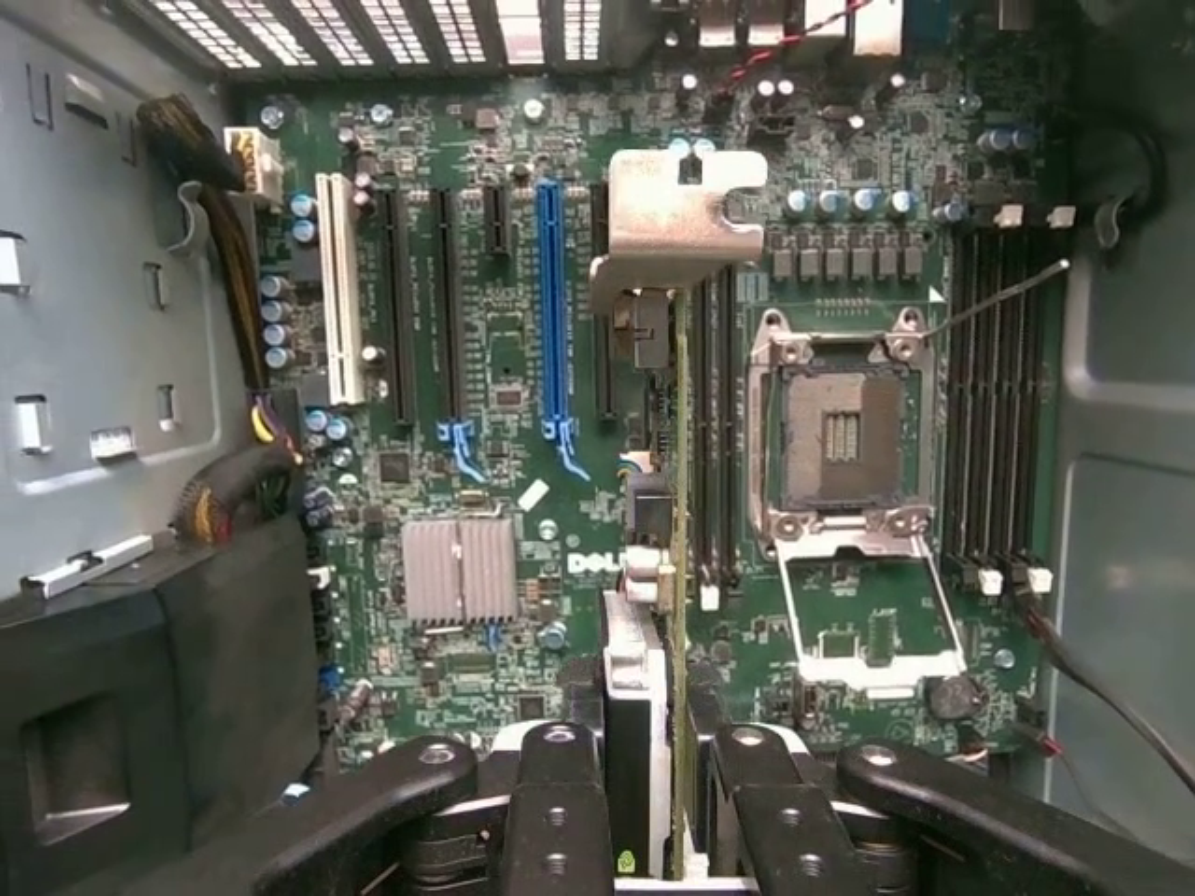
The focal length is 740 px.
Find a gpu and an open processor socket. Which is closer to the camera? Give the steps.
Gpu: pixel (633, 654), depth ≈ 13.8 cm
Open processor socket: pixel (839, 430), depth ≈ 29.9 cm
Compare the depths: 13.8 < 29.9
Closer: gpu
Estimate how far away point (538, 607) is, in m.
0.307
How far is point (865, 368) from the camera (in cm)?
29.5
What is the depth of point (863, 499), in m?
0.302
